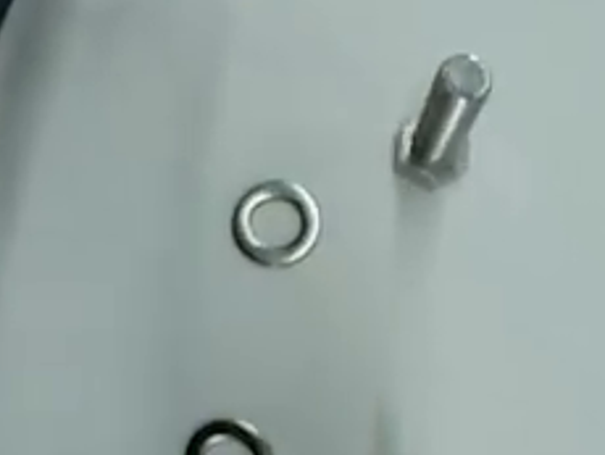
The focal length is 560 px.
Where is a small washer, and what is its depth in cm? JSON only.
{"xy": [274, 193], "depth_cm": 22.5}
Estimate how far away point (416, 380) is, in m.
0.220
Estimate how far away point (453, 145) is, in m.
0.206
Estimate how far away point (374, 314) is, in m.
0.223
